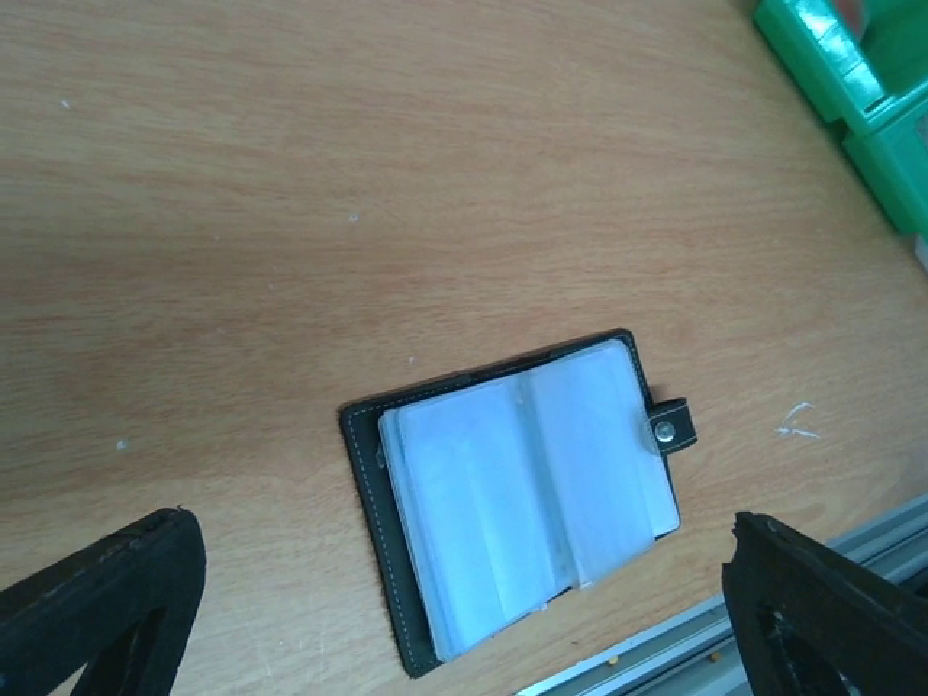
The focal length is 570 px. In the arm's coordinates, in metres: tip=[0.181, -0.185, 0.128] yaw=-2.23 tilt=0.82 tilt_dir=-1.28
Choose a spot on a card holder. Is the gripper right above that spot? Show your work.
Card holder: at (669, 421)
Spot straight below the gripper: (282, 493)
Offset right in the picture ≈ 0.173 m
Offset up in the picture ≈ 0.030 m
Picture right, in the arm's axes = (cos(yaw), sin(yaw)) = (cos(-2.23), sin(-2.23)) = (-0.612, -0.790)
Picture up, in the arm's axes = (-sin(yaw), cos(yaw)) = (0.790, -0.612)
Move = offset right · picture right + offset up · picture up = 0.173 · (-0.612, -0.790) + 0.030 · (0.790, -0.612) = (-0.082, -0.155) m
New position = tip + move = (0.181, -0.185) + (-0.082, -0.155) = (0.099, -0.340) m
Distance to move = √((-0.082)² + (-0.155)²) = 0.175 m
Lined up (within 0.02 m)? 0.175 ≥ 0.02, so no
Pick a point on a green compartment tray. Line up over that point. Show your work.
Green compartment tray: at (864, 83)
Spot straight below the gripper: (282, 493)
Offset right in the picture ≈ 0.349 m
Offset up in the picture ≈ 0.257 m
Picture right, in the arm's axes = (cos(yaw), sin(yaw)) = (cos(-2.23), sin(-2.23)) = (-0.612, -0.790)
Picture up, in the arm's axes = (-sin(yaw), cos(yaw)) = (0.790, -0.612)
Move = offset right · picture right + offset up · picture up = 0.349 · (-0.612, -0.790) + 0.257 · (0.790, -0.612) = (-0.011, -0.433) m
New position = tip + move = (0.181, -0.185) + (-0.011, -0.433) = (0.170, -0.618) m
Distance to move = √((-0.011)² + (-0.433)²) = 0.433 m
Lined up already (within 0.02 m)? 0.433 ≥ 0.02, so no
